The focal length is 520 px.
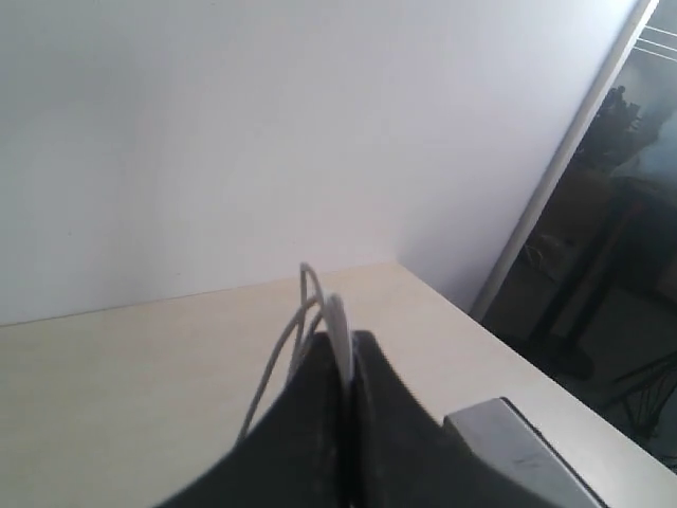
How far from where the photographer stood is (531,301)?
122.04 inches

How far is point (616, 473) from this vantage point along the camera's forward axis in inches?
30.26

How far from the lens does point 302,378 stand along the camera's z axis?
0.09m

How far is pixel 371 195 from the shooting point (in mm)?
976

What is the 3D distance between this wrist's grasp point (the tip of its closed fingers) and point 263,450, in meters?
0.05

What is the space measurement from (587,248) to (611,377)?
2.189 feet

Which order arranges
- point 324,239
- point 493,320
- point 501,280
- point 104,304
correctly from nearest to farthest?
point 104,304, point 324,239, point 501,280, point 493,320

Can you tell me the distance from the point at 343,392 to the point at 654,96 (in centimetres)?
365.0

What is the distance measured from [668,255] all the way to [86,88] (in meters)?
3.42

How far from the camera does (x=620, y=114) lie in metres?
3.24

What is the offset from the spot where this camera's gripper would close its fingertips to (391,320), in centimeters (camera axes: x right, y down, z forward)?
(9.8, 13.1, 81.8)

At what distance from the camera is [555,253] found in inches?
135.95

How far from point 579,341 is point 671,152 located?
126.7 cm

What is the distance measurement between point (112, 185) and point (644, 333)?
339.3 cm

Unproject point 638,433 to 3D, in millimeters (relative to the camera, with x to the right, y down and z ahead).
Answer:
(1219, 822, 2125)

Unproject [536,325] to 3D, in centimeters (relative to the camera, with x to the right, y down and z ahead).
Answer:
(98.3, 47.0, 257.5)

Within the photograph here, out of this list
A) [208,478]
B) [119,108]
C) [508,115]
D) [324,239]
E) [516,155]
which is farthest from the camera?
[516,155]

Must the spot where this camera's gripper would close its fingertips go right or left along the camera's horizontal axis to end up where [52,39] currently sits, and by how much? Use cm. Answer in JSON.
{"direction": "left", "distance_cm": 27.3}

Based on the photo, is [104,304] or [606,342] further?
[606,342]

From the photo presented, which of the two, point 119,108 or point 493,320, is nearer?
point 119,108

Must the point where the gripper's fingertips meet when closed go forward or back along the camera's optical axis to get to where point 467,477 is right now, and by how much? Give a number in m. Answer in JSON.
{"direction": "back", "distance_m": 0.056}

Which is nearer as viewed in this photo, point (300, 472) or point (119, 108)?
point (300, 472)

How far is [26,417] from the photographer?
54.0 cm

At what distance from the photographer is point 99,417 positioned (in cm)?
56.7

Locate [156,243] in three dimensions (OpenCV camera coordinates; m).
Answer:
(-0.246, 0.019, 0.713)

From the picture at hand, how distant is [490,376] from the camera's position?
88.4 centimetres

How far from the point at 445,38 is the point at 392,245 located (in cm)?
43.4
